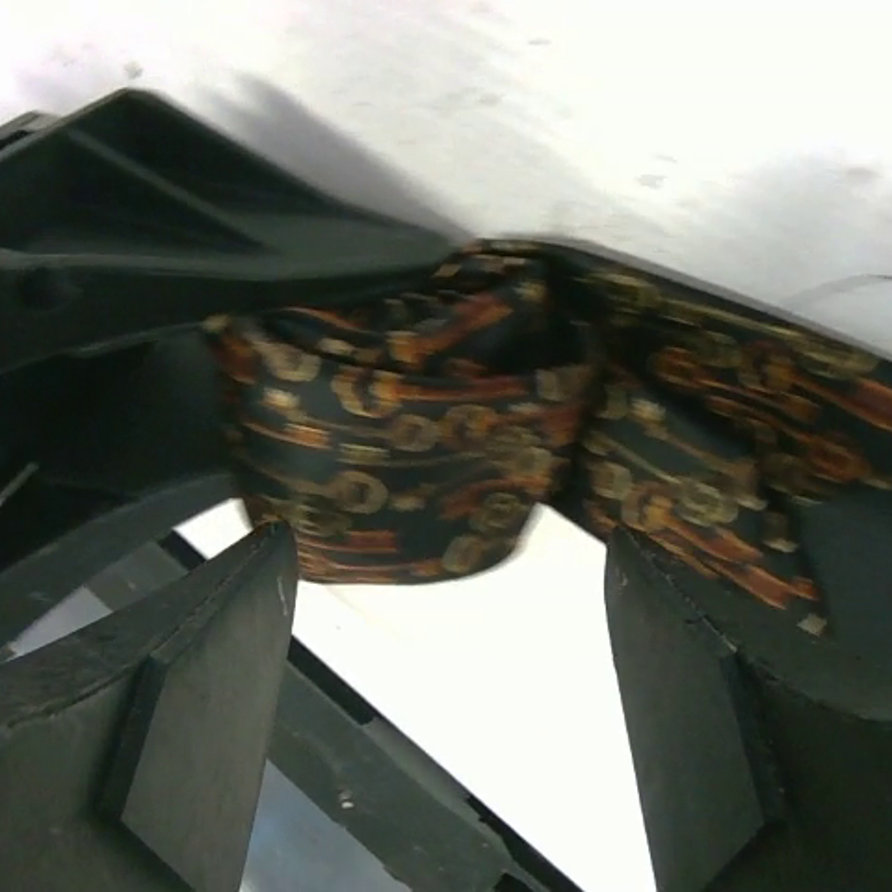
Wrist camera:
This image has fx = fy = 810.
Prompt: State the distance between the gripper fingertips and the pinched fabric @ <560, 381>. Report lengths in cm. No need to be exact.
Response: 4cm

